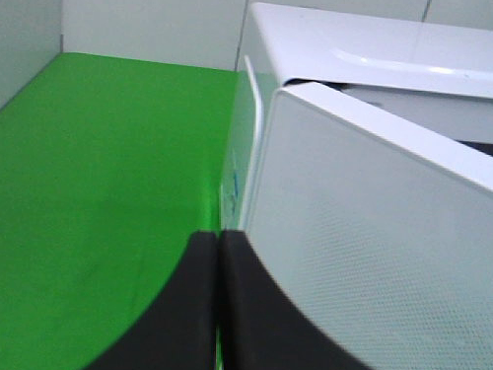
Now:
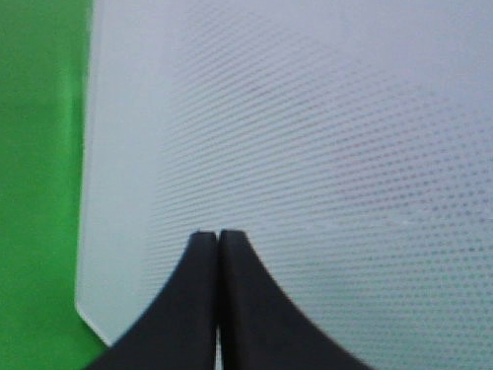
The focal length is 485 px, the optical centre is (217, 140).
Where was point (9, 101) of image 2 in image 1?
[166, 205]
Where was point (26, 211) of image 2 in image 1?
hidden
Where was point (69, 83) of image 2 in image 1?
[209, 192]
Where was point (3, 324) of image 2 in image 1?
out of view
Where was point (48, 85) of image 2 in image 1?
[194, 193]
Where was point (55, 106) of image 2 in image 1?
[199, 211]
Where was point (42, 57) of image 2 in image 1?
[189, 169]
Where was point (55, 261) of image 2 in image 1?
hidden
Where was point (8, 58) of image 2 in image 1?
[164, 170]
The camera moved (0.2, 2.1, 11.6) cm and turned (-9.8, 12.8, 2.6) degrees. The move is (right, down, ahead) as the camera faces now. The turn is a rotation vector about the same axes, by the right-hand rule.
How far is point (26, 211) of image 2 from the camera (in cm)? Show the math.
Same point in image 1: hidden, so can't triangulate
Estimated depth: about 34.8 cm
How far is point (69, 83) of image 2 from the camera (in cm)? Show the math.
Same point in image 1: (209, 192)
Lens distortion: small
Without the rotation = (209, 192) rotated by (9.8, -12.8, -2.6) degrees = (99, 112)
Disparity in x = 99 - 69 = 30 px
Pixels from centre = 99 - 217 = -118 px
Depth = (focal length * move right - pixels from centre * move ahead) / disparity = (485 * 0.2 - (-118) * 11.6) / 30 = (97 - (-1368.8)) / 30 = 1465.8 / 30 = 48.9 cm
